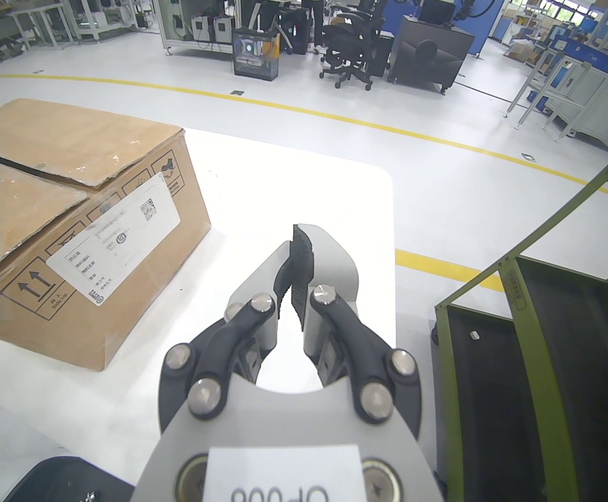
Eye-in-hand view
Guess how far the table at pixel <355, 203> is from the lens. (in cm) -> Looks like 44 centimeters.
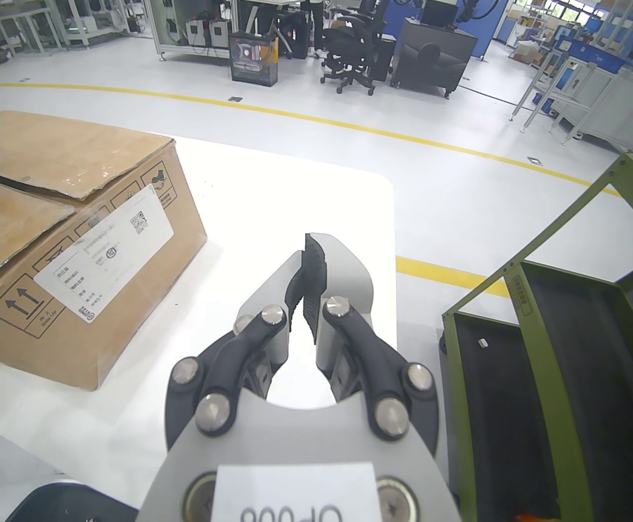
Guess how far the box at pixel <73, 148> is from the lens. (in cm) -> Looks like 23 centimeters.
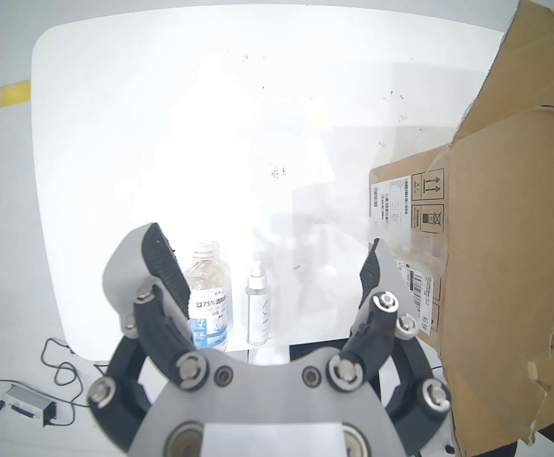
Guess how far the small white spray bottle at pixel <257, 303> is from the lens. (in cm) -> Looks like 33 centimeters.
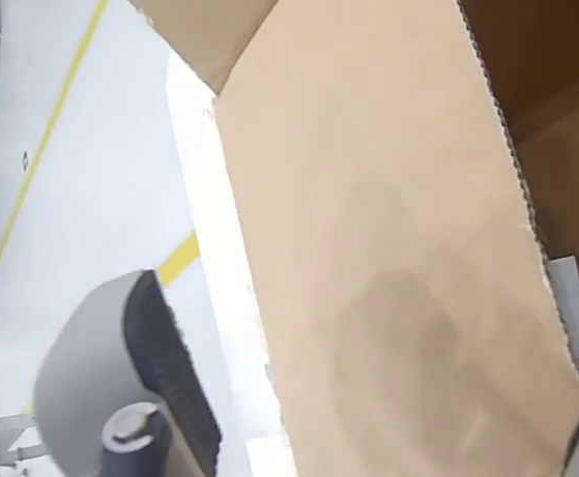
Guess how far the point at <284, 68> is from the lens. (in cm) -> Looks like 19 centimeters.
